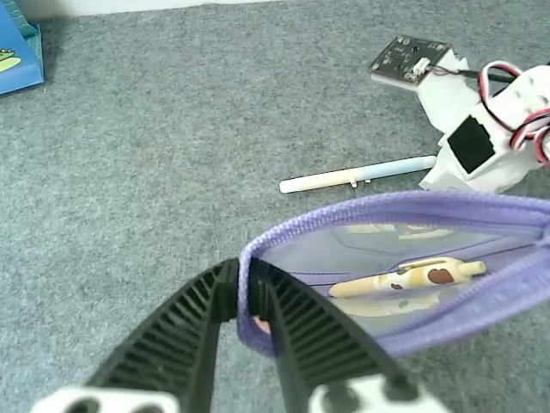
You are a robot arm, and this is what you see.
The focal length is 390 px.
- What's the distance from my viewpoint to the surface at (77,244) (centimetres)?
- Estimated at 31.6 centimetres.
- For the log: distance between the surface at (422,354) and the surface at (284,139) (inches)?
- I get 7.9 inches.
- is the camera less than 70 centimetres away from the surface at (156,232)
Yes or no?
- Yes
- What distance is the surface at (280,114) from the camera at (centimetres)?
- Close to 34.5 centimetres.
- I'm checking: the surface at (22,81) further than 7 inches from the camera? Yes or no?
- Yes
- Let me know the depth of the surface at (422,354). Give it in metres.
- Close to 0.280 metres.
